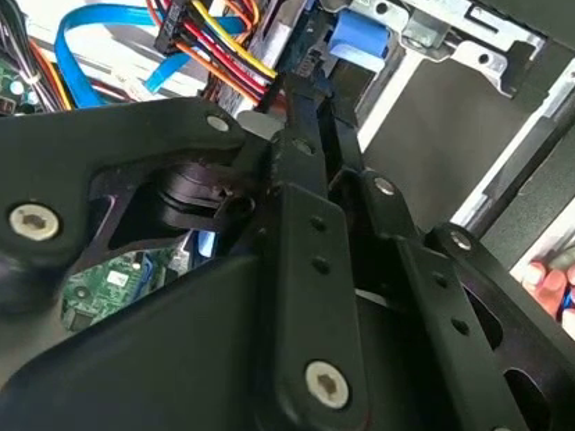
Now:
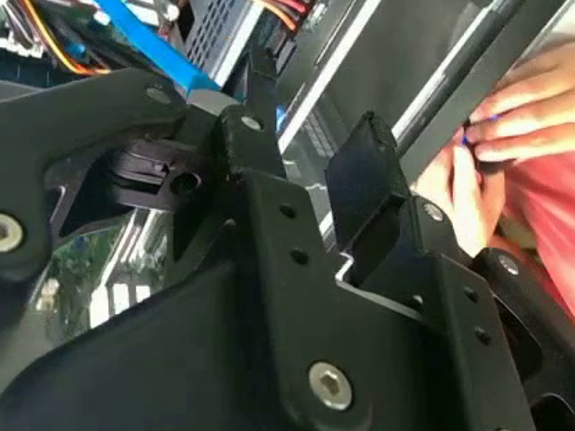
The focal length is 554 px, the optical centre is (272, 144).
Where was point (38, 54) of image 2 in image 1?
hidden
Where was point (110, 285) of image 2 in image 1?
hidden
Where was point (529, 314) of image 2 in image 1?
on the gripper
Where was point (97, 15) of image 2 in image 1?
hidden
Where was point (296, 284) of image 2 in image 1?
on the gripper
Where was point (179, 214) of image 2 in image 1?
on the gripper
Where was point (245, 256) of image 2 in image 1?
on the gripper
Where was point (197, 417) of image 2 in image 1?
on the gripper
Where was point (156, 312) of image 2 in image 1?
on the gripper
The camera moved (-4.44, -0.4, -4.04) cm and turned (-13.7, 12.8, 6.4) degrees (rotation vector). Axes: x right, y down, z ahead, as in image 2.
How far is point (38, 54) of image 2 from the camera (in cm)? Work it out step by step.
Match in image 1: hidden, so can't triangulate
Estimated depth ~ 31.2 cm
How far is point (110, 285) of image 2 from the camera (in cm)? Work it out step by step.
Match in image 1: hidden, so can't triangulate
Estimated depth ~ 40.1 cm
